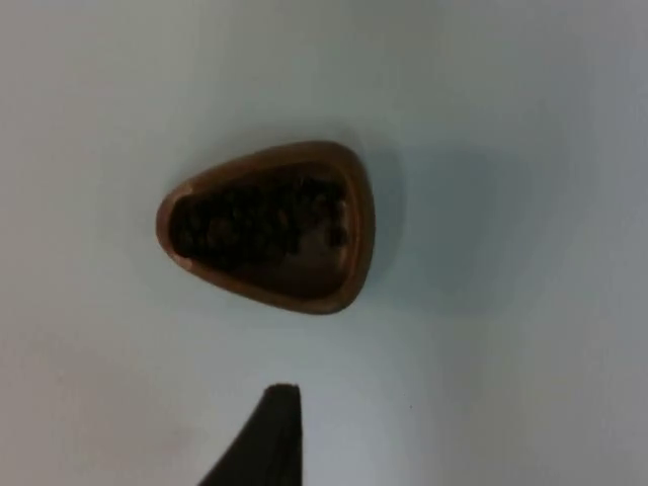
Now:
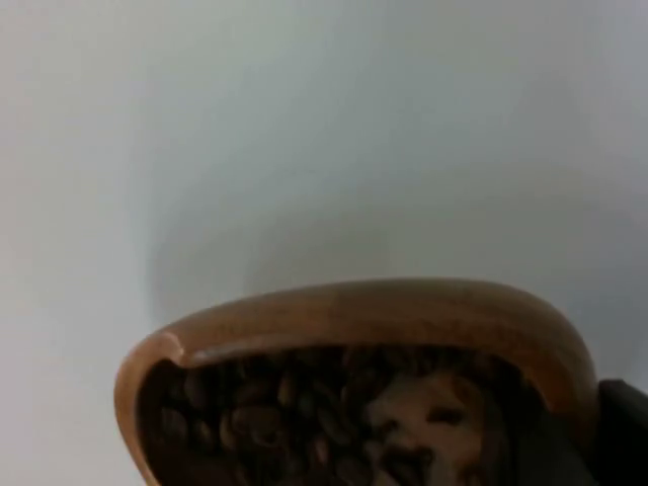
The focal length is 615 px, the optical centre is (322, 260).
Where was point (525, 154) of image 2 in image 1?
[387, 60]
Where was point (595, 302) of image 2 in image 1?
[423, 150]
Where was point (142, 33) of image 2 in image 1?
out of view
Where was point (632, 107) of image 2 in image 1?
[445, 37]
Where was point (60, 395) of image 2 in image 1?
[100, 194]
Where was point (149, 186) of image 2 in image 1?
[165, 65]
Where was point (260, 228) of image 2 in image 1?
[231, 95]
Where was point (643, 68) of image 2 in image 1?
[452, 14]
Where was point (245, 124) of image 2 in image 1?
[226, 31]
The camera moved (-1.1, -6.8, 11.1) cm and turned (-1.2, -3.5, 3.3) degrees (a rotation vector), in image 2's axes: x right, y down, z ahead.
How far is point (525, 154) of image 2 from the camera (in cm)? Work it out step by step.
Match in image 1: (387, 60)
Lens distortion: small
Corrected for the turn = (387, 60) rotated by (1.2, 3.5, -3.3) degrees = (414, 39)
Disparity in y = 39 − 154 = -115 px
Pixels from centre = 39 − 260 = -221 px
Depth = (focal length × move down − pixels from centre × move ahead) / disparity = (615 × (-6.8) − (-221) × 11.1) / (-115) = (-4182 − (-2453.1)) / (-115) = -1728.9 / (-115) = 15.0 cm
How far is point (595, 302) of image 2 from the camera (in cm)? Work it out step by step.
Match in image 1: (423, 150)
Lens distortion: small
Corrected for the turn = (423, 150) rotated by (1.2, 3.5, -3.3) degrees = (455, 128)
Disparity in y = 128 − 302 = -174 px
Pixels from centre = 128 − 260 = -132 px
Depth = (focal length × move down − pixels from centre × move ahead) / disparity = (615 × (-6.8) − (-132) × 11.1) / (-174) = (-4182 − (-1465.2)) / (-174) = -2716.8 / (-174) = 15.6 cm
